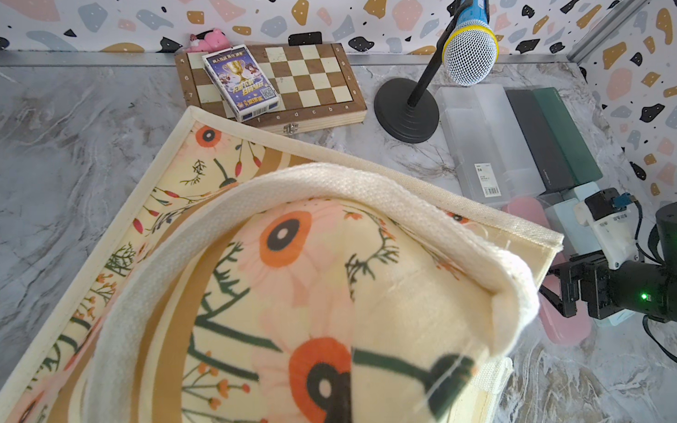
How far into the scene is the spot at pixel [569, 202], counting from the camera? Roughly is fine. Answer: 51 cm
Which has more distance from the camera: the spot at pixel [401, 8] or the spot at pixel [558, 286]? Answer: The spot at pixel [401, 8]
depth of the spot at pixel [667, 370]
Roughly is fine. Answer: 46 cm
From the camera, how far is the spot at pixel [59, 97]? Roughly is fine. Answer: 40 cm
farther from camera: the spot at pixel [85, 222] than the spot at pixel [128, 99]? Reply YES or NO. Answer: NO
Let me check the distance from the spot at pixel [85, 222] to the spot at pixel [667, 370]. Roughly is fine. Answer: 86 cm
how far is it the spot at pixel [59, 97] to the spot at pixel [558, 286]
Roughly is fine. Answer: 66 cm
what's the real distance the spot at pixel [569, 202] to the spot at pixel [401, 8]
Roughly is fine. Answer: 42 cm
